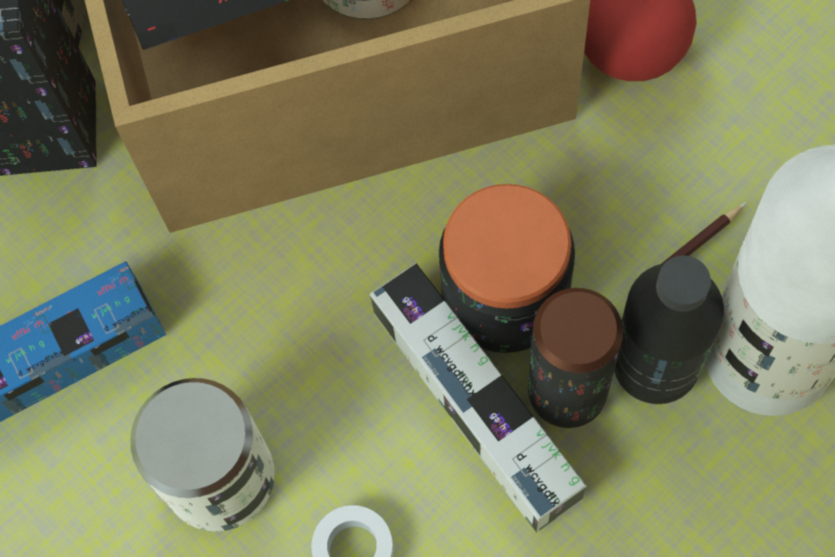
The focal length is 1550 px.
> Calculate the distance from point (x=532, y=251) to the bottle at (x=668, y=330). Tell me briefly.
Between point (x=532, y=251) and the bottle at (x=668, y=330), the distance is 10.3 cm.
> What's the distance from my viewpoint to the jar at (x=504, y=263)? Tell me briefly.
The jar at (x=504, y=263) sits 96.5 cm from the camera.
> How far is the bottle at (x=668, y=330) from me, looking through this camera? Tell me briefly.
Looking through the camera, the bottle at (x=668, y=330) is about 91.7 cm away.
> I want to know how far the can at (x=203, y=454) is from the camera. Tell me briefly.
Looking through the camera, the can at (x=203, y=454) is about 92.0 cm away.
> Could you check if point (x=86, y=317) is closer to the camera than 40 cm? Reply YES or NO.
NO.
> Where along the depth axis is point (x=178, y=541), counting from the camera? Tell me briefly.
The distance from the camera to point (x=178, y=541) is 101.4 cm.
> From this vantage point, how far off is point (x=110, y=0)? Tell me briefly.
Point (x=110, y=0) has a depth from the camera of 101.2 cm.
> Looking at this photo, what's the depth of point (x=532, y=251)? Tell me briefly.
Point (x=532, y=251) is at a depth of 96.7 cm.
